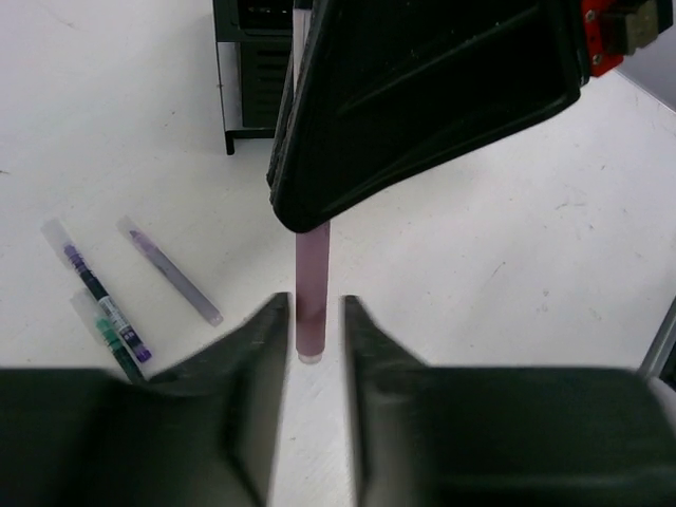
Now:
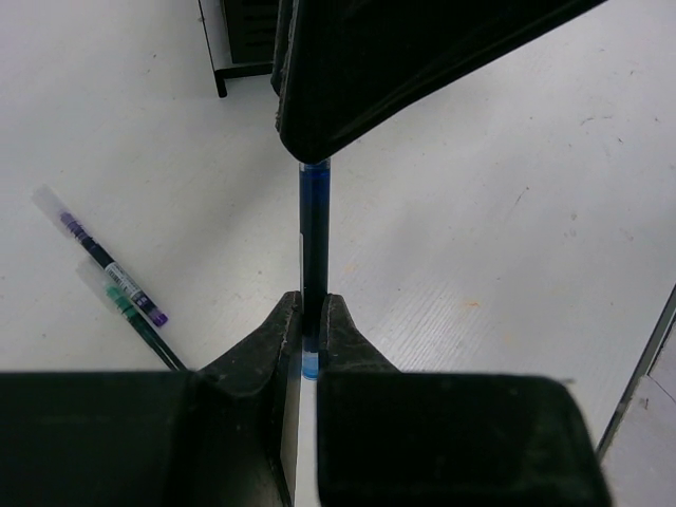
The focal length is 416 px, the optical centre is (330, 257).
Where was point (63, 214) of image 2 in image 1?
[67, 247]
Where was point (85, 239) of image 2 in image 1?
[84, 271]
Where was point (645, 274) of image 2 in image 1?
[612, 353]
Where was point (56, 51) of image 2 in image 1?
[86, 100]
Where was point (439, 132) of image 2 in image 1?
[426, 204]
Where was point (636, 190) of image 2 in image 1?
[605, 273]
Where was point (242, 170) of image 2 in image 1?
[240, 222]
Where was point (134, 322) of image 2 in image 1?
[118, 355]
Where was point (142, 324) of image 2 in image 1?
[125, 358]
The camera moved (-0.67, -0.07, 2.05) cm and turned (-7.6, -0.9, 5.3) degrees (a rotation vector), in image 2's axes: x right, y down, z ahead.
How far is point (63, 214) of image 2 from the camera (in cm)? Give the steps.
Match in image 1: (67, 247)
Lens distortion: small
With the camera's turn undone = (67, 247) rotated by (7.6, 0.9, -5.3) degrees = (72, 216)
Parallax in x = 72 - 63 = 9 px, too small to triangulate
Depth ≈ 30.9 cm
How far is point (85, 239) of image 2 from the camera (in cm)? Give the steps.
Match in image 1: (84, 271)
Lens distortion: small
With the camera's turn undone = (84, 271) rotated by (7.6, 0.9, -5.3) degrees = (92, 238)
Parallax in x = 92 - 85 = 7 px, too small to triangulate
Depth ≈ 30.4 cm
